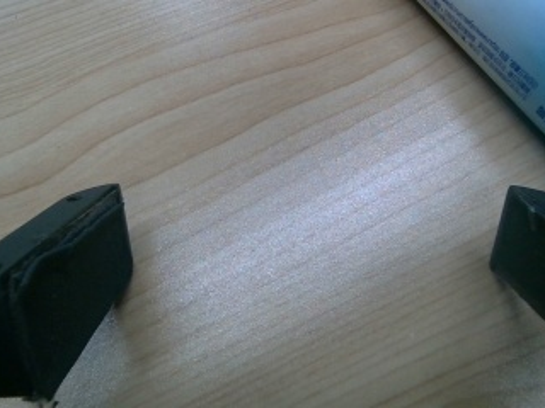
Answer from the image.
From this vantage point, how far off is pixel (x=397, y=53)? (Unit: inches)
5.0
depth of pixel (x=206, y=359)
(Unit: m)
0.091
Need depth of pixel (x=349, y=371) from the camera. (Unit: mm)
90
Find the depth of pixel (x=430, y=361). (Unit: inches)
3.5
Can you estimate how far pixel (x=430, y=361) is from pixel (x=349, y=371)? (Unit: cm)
2.0
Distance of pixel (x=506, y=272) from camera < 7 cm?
no
